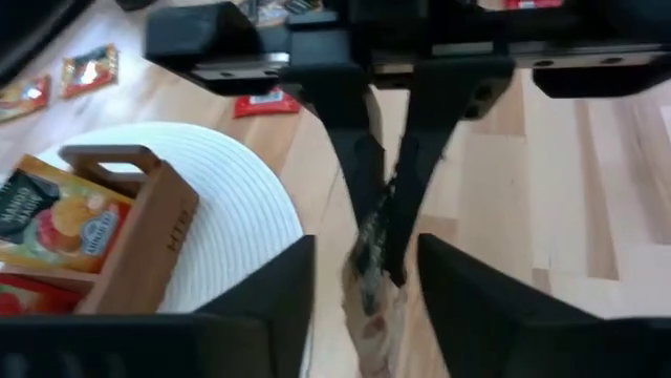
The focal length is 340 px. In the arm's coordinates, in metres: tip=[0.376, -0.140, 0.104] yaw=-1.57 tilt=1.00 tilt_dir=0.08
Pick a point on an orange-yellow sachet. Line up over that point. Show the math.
Orange-yellow sachet: pixel (72, 227)
Going straight down, the gripper lands at: (369, 256)
Gap right in the picture ≈ -0.194 m
Gap up in the picture ≈ 0.063 m
Picture right, in the arm's axes = (cos(yaw), sin(yaw)) = (cos(-1.57), sin(-1.57)) = (0.001, -1.000)
Picture up, in the arm's axes = (-sin(yaw), cos(yaw)) = (1.000, 0.001)
Move = gap right * picture right + gap up * picture up = -0.194 * (0.001, -1.000) + 0.063 * (1.000, 0.001) = (0.063, 0.194) m
Target = tip + move = (0.376, -0.140) + (0.063, 0.194) = (0.439, 0.054) m
Distance to move = sqrt(0.063^2 + 0.194^2) = 0.204 m
Lined up already (within 0.02 m)? 0.204 >= 0.02, so no
